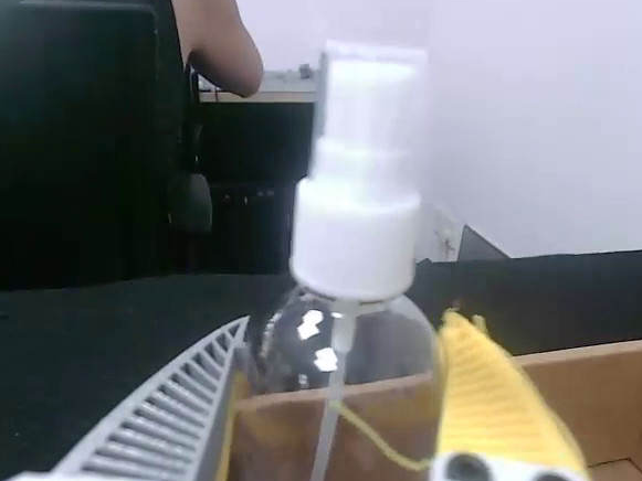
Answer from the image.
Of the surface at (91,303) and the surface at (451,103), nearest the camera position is the surface at (91,303).
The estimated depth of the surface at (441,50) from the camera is 1.533 metres.
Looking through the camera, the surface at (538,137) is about 1.127 metres away.
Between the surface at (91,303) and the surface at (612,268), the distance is 0.331 metres.
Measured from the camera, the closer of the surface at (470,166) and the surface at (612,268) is the surface at (612,268).
